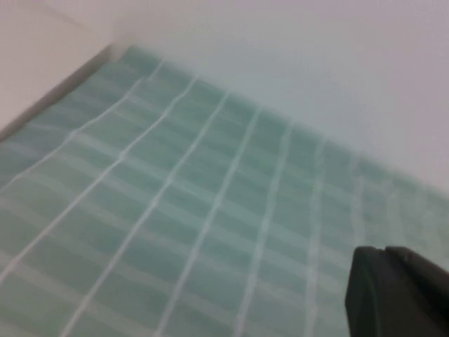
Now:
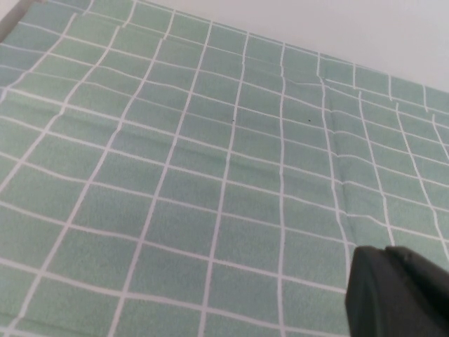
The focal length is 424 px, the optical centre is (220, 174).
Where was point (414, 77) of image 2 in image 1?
out of view
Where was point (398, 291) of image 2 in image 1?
on the gripper
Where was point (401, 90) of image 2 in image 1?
out of view
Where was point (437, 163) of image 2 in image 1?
out of view
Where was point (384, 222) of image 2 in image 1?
hidden
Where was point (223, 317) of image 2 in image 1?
out of view
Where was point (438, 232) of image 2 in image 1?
out of view
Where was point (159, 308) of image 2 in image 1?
out of view
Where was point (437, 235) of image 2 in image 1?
out of view
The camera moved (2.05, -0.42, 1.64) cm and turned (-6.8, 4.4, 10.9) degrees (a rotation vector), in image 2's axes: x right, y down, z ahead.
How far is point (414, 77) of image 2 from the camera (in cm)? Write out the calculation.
Same point in image 1: out of view, so can't triangulate
Depth ~ 51.7 cm
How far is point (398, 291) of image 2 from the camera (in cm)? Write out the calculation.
Same point in image 1: it moves with the camera, so can't triangulate
Depth ~ 8.8 cm
